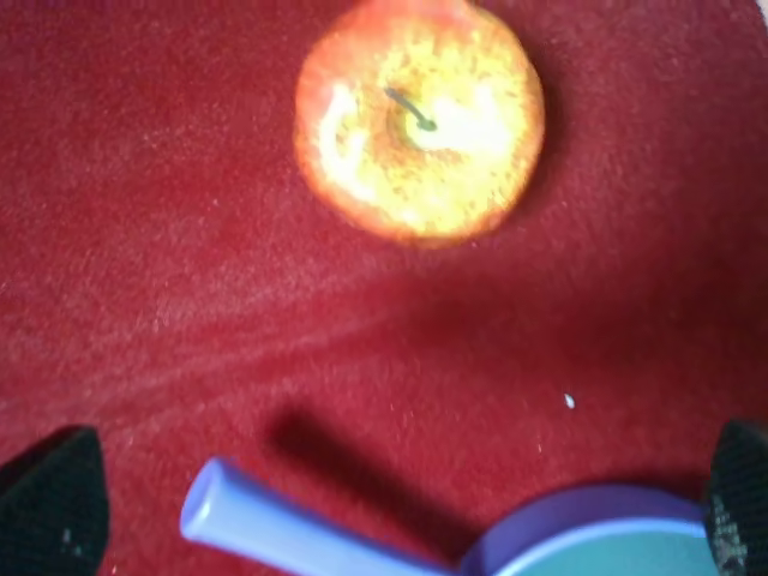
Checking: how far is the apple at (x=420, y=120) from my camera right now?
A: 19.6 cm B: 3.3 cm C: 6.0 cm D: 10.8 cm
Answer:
A
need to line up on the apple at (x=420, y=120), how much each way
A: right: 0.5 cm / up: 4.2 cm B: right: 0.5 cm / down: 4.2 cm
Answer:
A
